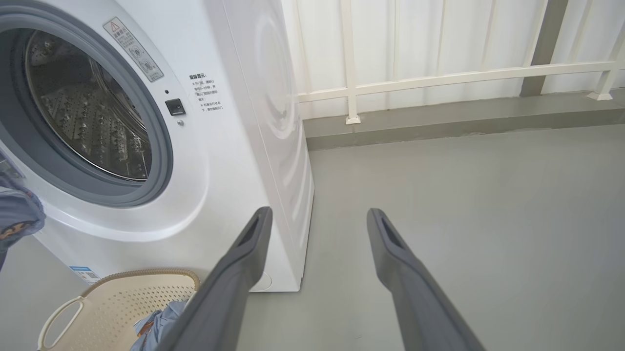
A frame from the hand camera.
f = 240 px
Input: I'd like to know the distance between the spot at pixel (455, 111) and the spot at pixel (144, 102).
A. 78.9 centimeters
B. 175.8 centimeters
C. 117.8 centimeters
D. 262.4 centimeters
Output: C.
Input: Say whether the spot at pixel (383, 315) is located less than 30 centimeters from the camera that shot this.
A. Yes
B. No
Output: B.
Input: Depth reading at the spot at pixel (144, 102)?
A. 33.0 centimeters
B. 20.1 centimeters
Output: A.
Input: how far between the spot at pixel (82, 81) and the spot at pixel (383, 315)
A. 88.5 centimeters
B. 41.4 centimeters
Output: A.
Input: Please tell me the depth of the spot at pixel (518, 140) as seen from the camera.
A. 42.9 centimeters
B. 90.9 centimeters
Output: B.
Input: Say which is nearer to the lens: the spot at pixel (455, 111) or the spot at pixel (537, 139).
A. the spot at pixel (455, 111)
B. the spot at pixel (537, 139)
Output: B.
